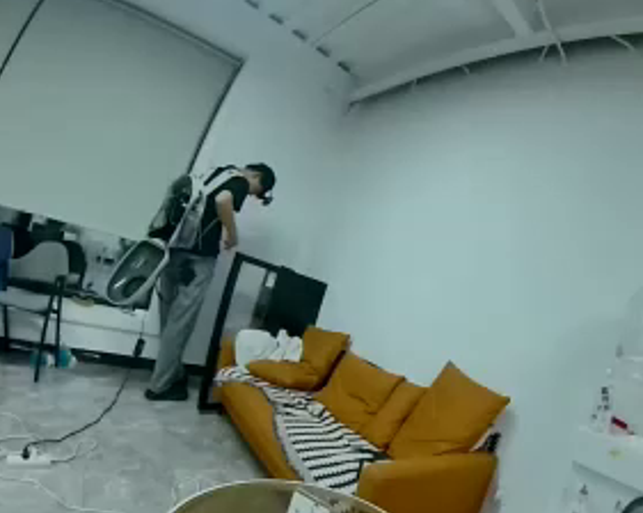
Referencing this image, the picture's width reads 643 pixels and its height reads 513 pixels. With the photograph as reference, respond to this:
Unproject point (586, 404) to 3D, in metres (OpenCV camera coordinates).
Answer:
(0.872, 0.479, 0.853)

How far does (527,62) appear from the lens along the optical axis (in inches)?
67.96

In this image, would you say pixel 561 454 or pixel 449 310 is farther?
pixel 449 310

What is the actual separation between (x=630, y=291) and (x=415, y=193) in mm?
1408

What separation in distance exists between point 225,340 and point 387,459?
1.336 meters

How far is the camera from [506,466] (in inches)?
40.29

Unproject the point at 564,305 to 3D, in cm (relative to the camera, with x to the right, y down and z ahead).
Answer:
(88.1, 14.7, 106.5)

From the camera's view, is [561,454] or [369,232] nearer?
[561,454]

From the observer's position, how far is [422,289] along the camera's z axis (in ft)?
5.773

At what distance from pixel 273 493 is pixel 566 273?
1256mm

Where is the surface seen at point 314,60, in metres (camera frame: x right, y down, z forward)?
(-0.154, -1.691, 3.119)

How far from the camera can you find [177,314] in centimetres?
228.9

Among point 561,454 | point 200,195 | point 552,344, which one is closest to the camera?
point 561,454

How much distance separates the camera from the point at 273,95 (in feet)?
9.956

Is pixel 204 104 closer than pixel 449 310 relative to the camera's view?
No

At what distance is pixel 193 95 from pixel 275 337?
79.36 inches

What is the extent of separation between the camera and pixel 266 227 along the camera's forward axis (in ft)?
10.119

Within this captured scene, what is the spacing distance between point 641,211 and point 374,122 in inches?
89.65

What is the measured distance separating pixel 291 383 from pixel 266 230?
1.520 meters

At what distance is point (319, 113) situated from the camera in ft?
10.487

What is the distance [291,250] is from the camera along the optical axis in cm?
315.1

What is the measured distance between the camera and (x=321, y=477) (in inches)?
41.19

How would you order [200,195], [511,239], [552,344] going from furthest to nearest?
1. [200,195]
2. [511,239]
3. [552,344]
